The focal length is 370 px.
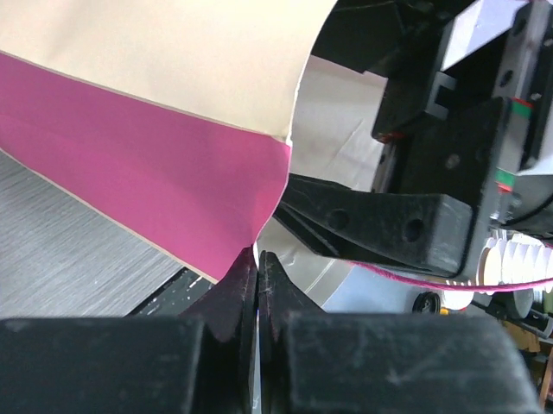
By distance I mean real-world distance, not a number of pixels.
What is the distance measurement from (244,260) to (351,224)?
0.141 ft

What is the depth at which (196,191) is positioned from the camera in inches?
5.40

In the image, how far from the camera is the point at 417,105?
172 millimetres

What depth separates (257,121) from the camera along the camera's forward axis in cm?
10.5

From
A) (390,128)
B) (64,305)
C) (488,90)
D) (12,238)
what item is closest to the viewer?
(488,90)

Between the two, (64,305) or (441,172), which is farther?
(64,305)

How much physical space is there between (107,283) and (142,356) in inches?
13.93

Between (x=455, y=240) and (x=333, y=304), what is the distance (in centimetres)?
52.9

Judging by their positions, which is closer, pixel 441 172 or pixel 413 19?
pixel 441 172

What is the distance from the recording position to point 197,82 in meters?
0.115

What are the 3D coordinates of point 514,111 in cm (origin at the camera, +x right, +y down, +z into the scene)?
(7.6, -3.0, 12.1)

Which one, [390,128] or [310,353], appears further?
[390,128]

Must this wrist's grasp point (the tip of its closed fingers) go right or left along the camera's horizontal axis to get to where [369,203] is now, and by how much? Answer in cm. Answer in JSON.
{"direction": "right", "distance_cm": 4.2}

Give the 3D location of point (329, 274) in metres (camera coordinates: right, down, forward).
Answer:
(0.029, 0.038, 0.209)

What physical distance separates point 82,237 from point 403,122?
0.939 feet

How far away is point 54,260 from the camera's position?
0.311 metres

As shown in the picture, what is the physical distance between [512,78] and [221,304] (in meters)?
0.124

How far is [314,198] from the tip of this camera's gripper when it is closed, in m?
0.032

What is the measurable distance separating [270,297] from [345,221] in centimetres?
6.2

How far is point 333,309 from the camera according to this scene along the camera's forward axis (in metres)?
0.622

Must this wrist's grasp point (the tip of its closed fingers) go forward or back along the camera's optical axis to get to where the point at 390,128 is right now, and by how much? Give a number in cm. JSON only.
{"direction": "forward", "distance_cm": 3.8}

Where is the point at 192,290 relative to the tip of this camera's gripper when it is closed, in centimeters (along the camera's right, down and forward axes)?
(-8.7, 7.5, 26.7)

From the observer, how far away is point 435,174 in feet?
0.467

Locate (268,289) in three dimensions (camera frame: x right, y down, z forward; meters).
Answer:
(-0.002, 0.022, 0.098)

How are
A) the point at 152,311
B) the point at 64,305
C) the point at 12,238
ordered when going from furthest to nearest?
the point at 152,311 > the point at 64,305 > the point at 12,238

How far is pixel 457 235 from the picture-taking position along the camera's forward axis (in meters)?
0.113

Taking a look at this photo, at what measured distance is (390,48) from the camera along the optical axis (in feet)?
0.617
